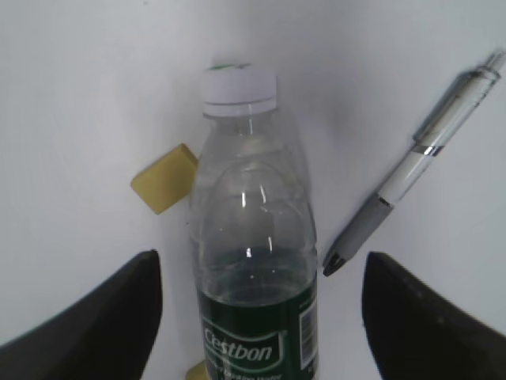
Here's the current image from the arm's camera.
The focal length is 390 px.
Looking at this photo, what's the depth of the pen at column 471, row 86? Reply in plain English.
Looks like 18.8 cm.

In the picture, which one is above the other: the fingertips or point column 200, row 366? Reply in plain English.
The fingertips appear above point column 200, row 366 in the picture.

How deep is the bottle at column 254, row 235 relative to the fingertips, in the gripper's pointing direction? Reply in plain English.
Approx. 3.7 cm.

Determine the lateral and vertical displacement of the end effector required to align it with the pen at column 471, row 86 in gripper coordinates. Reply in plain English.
Move 10.2 cm to the right and 4.5 cm up.

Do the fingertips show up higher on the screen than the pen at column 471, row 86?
No.

